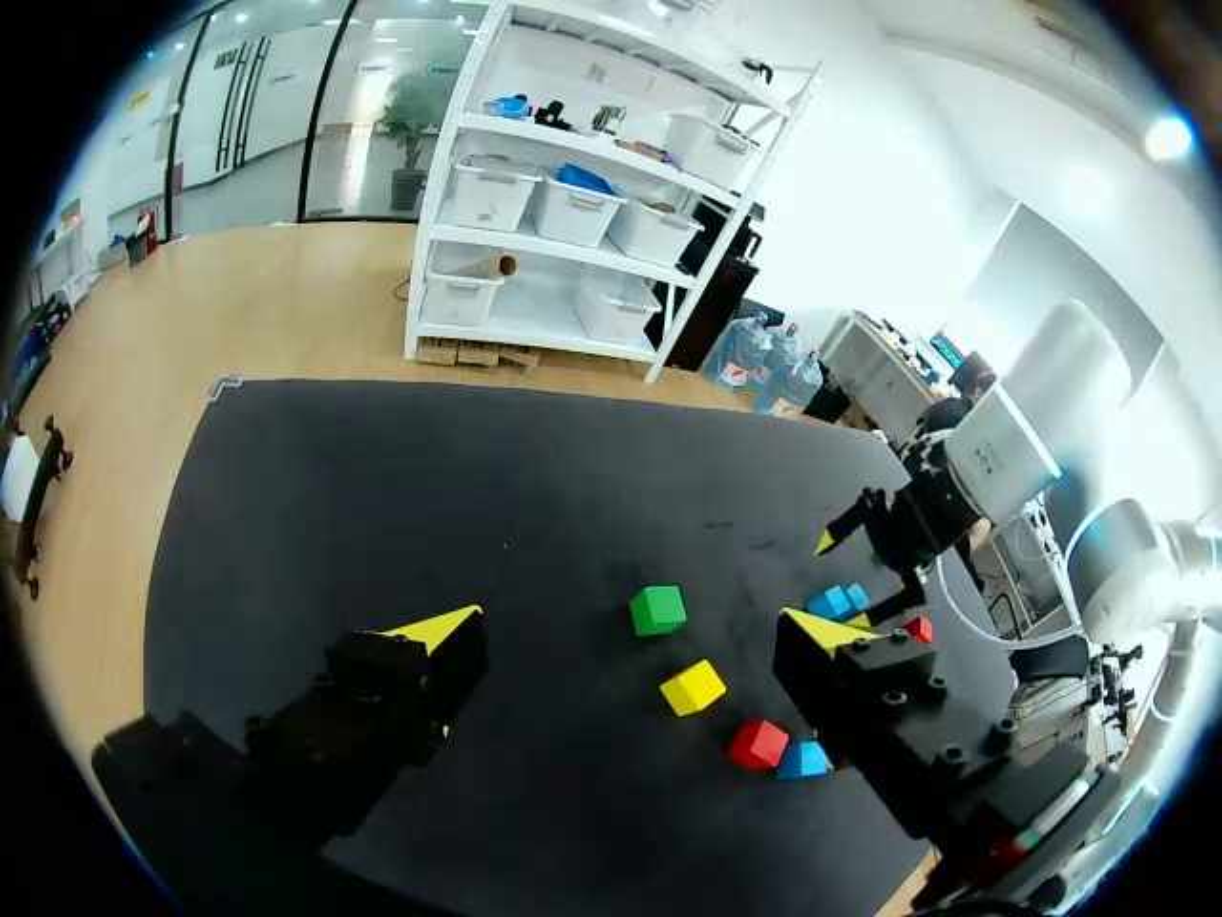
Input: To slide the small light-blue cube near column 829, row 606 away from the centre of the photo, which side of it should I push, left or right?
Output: left
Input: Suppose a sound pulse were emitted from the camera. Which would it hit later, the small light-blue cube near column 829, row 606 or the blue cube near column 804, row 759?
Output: the small light-blue cube
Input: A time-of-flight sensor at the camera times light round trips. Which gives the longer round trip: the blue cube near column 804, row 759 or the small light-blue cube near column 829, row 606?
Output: the small light-blue cube
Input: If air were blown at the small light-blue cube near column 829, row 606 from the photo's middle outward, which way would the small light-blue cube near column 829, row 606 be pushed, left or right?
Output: right
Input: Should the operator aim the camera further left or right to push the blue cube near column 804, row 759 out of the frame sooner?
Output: left
